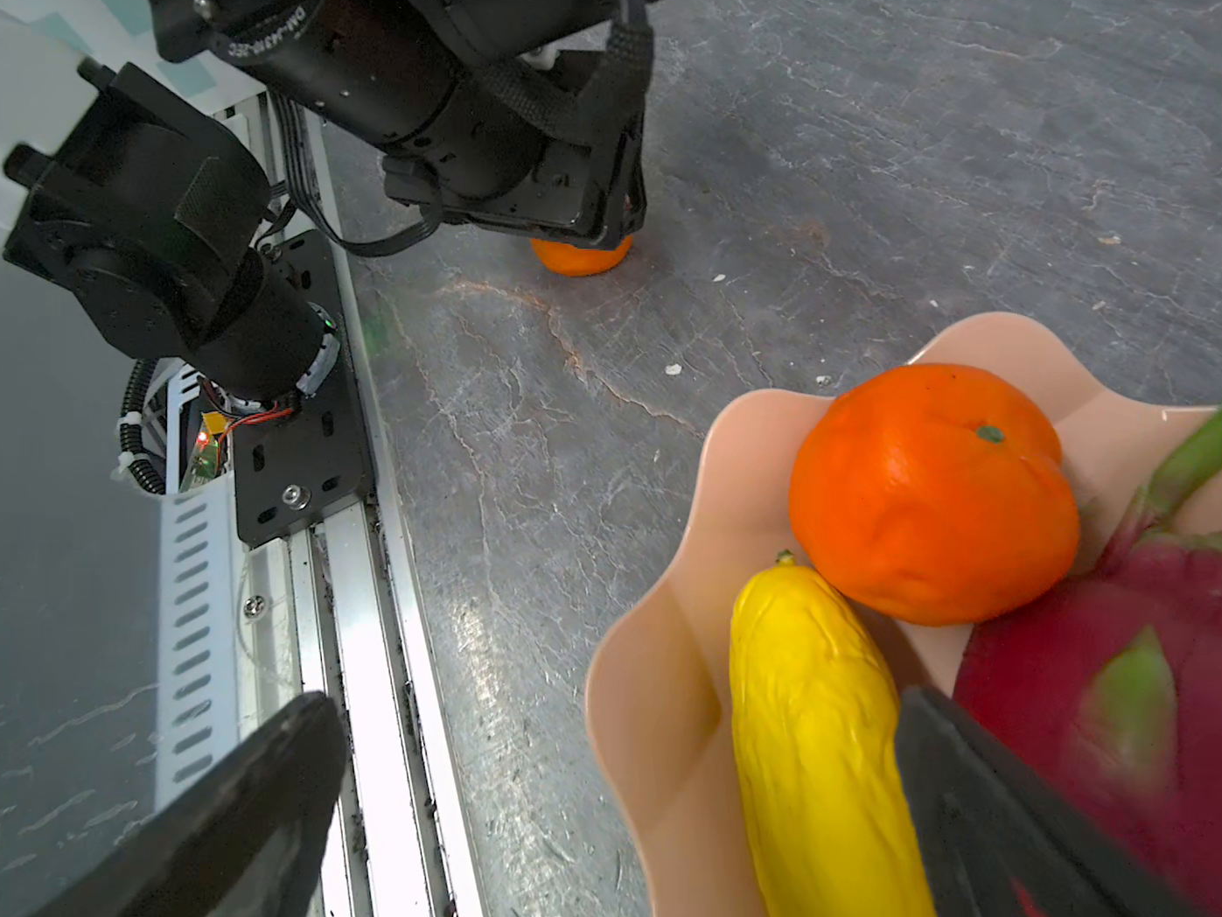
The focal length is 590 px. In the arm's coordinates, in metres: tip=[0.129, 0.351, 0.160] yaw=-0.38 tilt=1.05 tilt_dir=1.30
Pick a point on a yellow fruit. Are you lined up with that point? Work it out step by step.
Yellow fruit: at (811, 760)
Going straight down, the gripper lands at: (679, 765)
Offset right in the image ≈ 0.038 m
Offset up in the image ≈ -0.001 m
Image right, in the arm's axes = (cos(yaw), sin(yaw)) = (cos(-0.38), sin(-0.38)) = (0.929, -0.371)
Image up, in the arm's axes = (-sin(yaw), cos(yaw)) = (0.371, 0.929)
Move = offset right × image right + offset up × image up = 0.038 × (0.929, -0.371) + (-0.001) × (0.371, 0.929) = (0.035, -0.015) m
New position = tip + move = (0.129, 0.351) + (0.035, -0.015) = (0.164, 0.336) m
Distance to move = √(0.035² + (-0.015)²) = 0.038 m
Lined up (within 0.02 m)? 0.038 ≥ 0.02, so no
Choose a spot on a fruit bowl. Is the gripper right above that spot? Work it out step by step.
Fruit bowl: at (652, 741)
Going straight down, the gripper lands at: (679, 765)
Offset right in the image ≈ -0.007 m
Offset up in the image ≈ 0.006 m
Image right, in the arm's axes = (cos(yaw), sin(yaw)) = (cos(-0.38), sin(-0.38)) = (0.929, -0.371)
Image up, in the arm's axes = (-sin(yaw), cos(yaw)) = (0.371, 0.929)
Move = offset right × image right + offset up × image up = -0.007 × (0.929, -0.371) + 0.006 × (0.371, 0.929) = (-0.004, 0.008) m
New position = tip + move = (0.129, 0.351) + (-0.004, 0.008) = (0.125, 0.359) m
Distance to move = √((-0.004)² + 0.008²) = 0.009 m
Lined up (within 0.02 m)? 0.009 < 0.02, so yes
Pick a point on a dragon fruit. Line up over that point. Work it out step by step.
Dragon fruit: at (1211, 715)
Going straight down, the gripper lands at: (679, 765)
Offset right in the image ≈ 0.123 m
Offset up in the image ≈ 0.005 m
Image right, in the arm's axes = (cos(yaw), sin(yaw)) = (cos(-0.38), sin(-0.38)) = (0.929, -0.371)
Image up, in the arm's axes = (-sin(yaw), cos(yaw)) = (0.371, 0.929)
Move = offset right × image right + offset up × image up = 0.123 × (0.929, -0.371) + 0.005 × (0.371, 0.929) = (0.116, -0.041) m
New position = tip + move = (0.129, 0.351) + (0.116, -0.041) = (0.245, 0.310) m
Distance to move = √(0.116² + (-0.041)²) = 0.123 m
Already lined up (within 0.02 m)? 0.123 ≥ 0.02, so no
